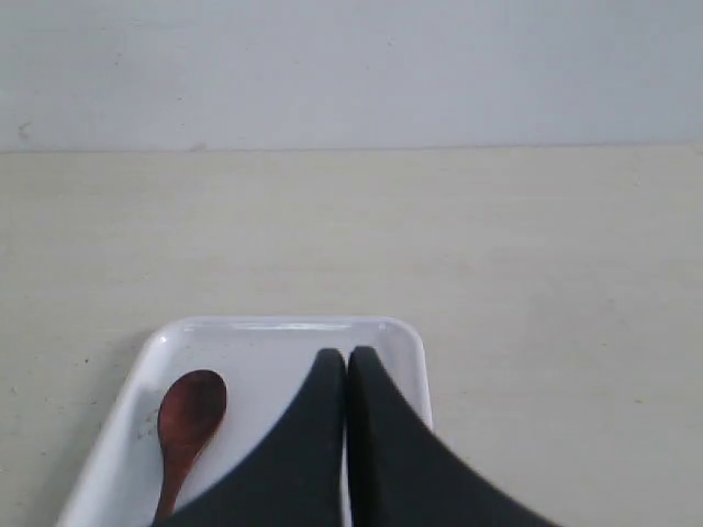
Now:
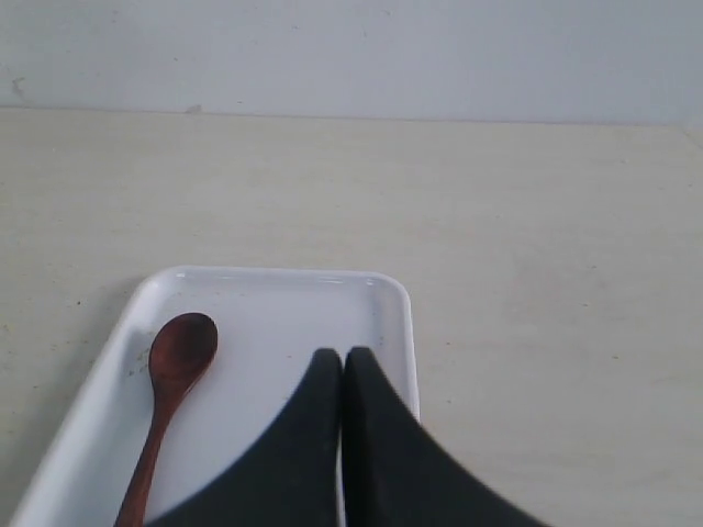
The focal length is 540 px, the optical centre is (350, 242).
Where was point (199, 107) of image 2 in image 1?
[204, 146]
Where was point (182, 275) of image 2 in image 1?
[190, 329]
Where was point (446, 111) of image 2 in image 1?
[451, 142]
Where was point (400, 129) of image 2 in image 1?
[405, 161]
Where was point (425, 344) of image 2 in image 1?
[441, 394]
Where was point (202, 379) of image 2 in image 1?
[213, 440]
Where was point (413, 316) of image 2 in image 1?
[427, 364]
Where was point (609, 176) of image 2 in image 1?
[619, 204]
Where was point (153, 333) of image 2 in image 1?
[161, 391]
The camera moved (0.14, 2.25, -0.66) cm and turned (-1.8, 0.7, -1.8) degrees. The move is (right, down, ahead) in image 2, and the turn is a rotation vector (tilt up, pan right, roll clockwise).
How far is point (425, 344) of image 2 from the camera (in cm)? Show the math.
In image 1: (441, 394)
Lens distortion: small
Without the rotation = (441, 394) rotated by (1.8, -0.7, 1.8) degrees = (429, 378)
Shift in y = 378 - 344 = 34 px
Pixels from centre = 378 - 242 = 136 px
Depth = (focal length * move down - pixels from centre * move ahead) / shift = (540 * 2.25 - 136 * (-0.66)) / 34 = (1215 - (-89.76)) / 34 = 1304.76 / 34 = 38.4 cm
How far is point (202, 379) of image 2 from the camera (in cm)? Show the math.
In image 1: (213, 440)
Lens distortion: small
Without the rotation = (213, 440) rotated by (1.8, -0.7, 1.8) degrees = (202, 417)
Shift in y = 417 - 379 = 38 px
Pixels from centre = 417 - 242 = 175 px
Depth = (focal length * move down - pixels from centre * move ahead) / shift = (540 * 2.25 - 175 * (-0.66)) / 38 = (1215 - (-115.5)) / 38 = 1330.5 / 38 = 35.0 cm
